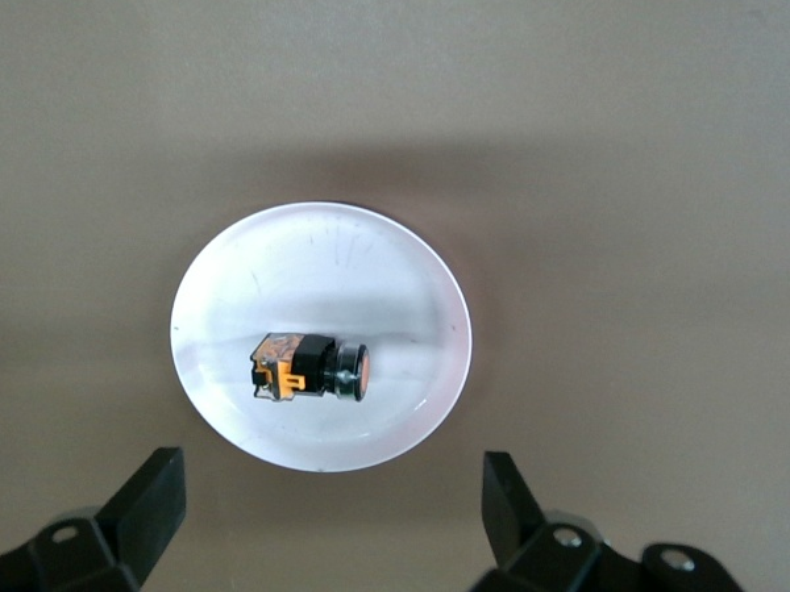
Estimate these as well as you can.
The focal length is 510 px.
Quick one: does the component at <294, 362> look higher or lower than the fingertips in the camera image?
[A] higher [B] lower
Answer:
[A]
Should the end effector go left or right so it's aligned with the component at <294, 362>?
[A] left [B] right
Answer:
[A]
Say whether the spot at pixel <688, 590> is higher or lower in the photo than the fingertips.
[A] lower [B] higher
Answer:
[A]
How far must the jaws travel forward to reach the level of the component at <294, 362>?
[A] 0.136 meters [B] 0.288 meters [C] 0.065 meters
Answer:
[A]
